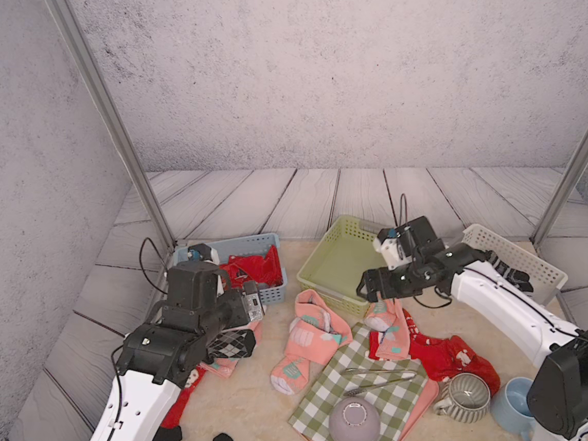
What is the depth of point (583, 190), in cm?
105.1
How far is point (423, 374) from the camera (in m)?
0.927
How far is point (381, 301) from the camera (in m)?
1.049
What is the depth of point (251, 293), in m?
0.654
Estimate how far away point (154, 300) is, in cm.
114.3
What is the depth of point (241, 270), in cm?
106.6
